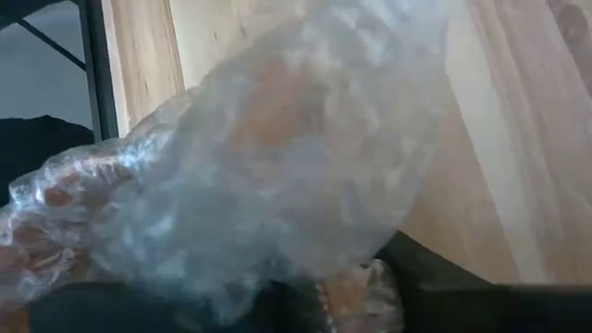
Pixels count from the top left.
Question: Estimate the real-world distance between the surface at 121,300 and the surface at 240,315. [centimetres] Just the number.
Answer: 1.4

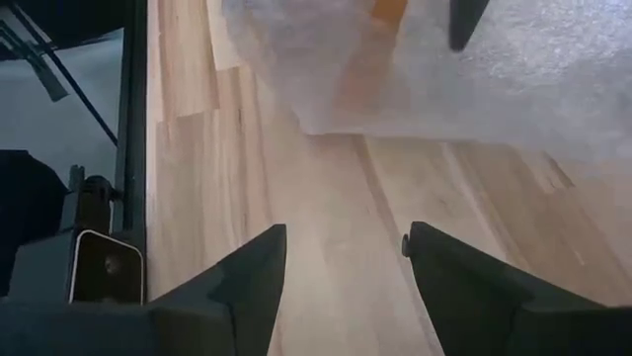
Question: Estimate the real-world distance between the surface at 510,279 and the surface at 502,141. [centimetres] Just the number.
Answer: 15.8

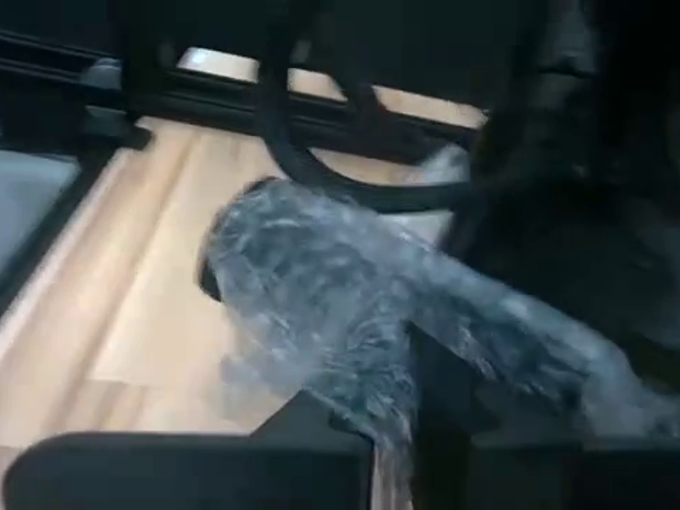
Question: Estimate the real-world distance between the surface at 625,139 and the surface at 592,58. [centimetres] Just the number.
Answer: 2.3

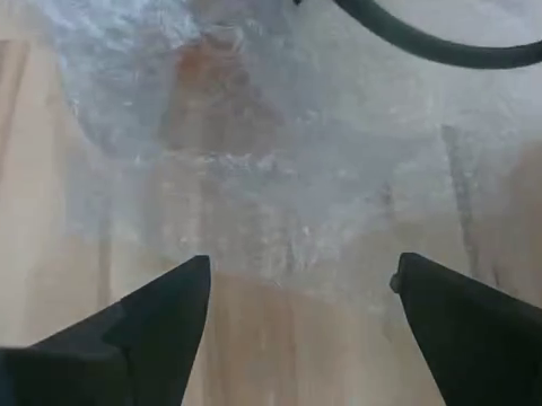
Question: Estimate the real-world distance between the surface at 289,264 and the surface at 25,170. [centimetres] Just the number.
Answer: 16.4

